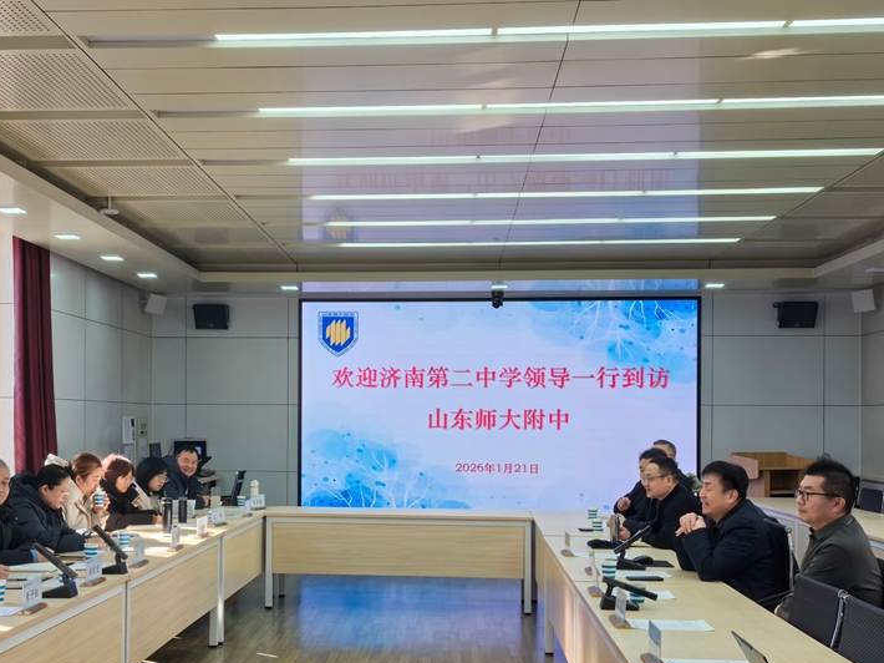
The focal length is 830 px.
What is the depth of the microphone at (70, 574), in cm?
365.0
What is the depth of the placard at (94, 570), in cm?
392.0
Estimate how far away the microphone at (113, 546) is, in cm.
419.0
